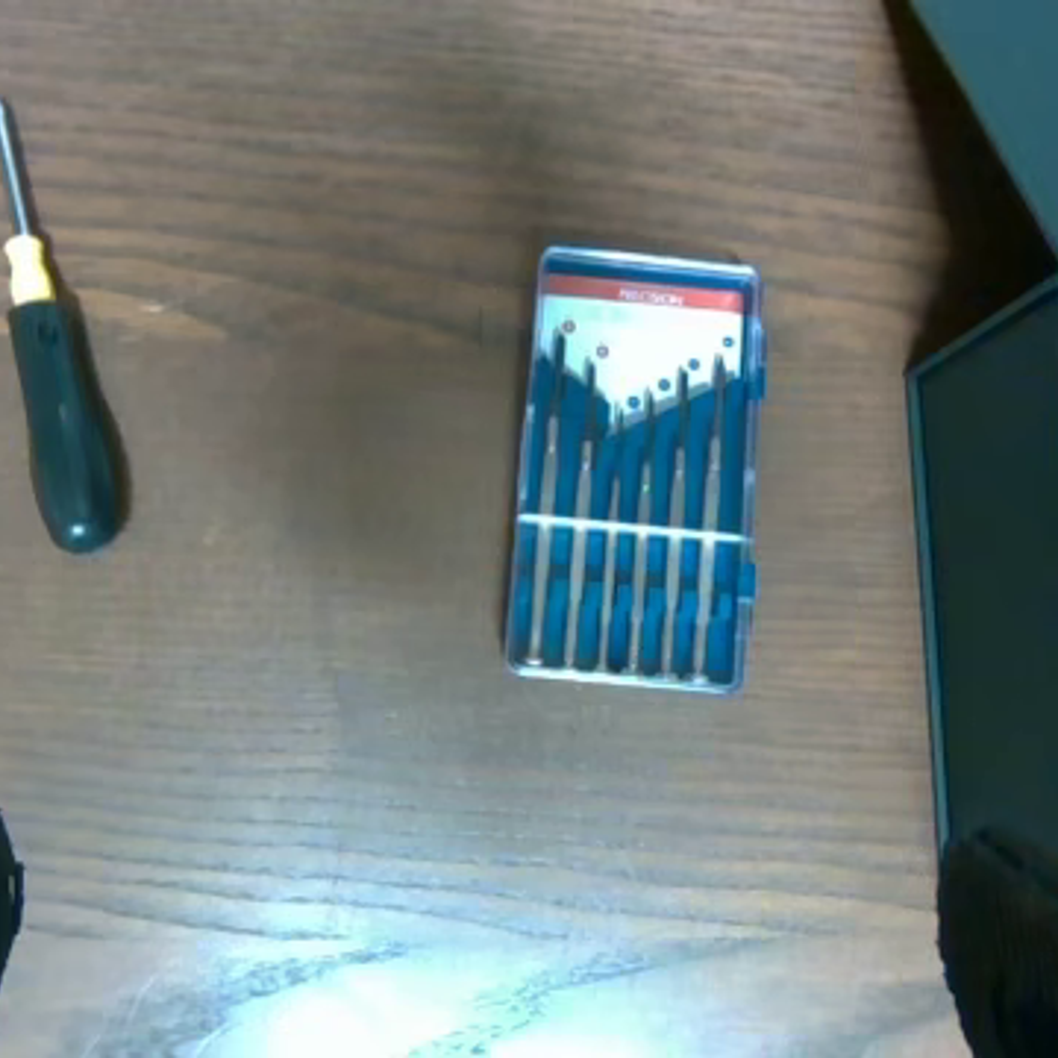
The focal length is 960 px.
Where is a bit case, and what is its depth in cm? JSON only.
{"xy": [645, 386], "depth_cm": 29.9}
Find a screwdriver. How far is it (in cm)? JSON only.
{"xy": [72, 427], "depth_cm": 27.7}
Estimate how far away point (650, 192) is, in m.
0.314
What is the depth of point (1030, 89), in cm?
26.9
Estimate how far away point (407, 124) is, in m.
0.313
